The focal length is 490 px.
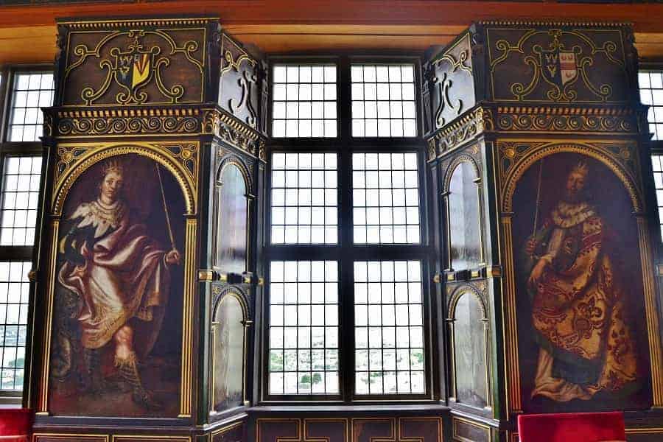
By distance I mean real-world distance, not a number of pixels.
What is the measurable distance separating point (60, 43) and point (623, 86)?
18.9 ft

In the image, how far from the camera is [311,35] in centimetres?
554

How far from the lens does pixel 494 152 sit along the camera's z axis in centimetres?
477

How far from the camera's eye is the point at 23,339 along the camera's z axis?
18.2ft

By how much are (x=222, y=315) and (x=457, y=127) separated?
310 cm

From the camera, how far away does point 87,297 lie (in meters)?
4.61

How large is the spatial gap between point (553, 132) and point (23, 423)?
5662mm

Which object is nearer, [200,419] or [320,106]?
[200,419]

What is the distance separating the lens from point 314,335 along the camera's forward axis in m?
5.48

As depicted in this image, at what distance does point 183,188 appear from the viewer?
4691 millimetres

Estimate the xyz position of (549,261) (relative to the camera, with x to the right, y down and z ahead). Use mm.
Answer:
(2083, 390, 4641)

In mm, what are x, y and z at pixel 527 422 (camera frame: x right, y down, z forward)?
(1552, 1598, 3861)

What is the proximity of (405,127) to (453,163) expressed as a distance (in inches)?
36.6

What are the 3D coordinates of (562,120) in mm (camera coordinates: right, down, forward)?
(2306, -1004, 4859)

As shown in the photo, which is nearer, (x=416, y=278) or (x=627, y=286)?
(x=627, y=286)

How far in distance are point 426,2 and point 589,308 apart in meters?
3.55

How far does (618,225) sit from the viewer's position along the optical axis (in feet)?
15.6

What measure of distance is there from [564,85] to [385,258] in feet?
8.49

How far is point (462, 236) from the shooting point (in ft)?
16.7

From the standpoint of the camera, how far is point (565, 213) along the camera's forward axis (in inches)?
186

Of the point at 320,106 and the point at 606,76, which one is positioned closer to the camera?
the point at 606,76
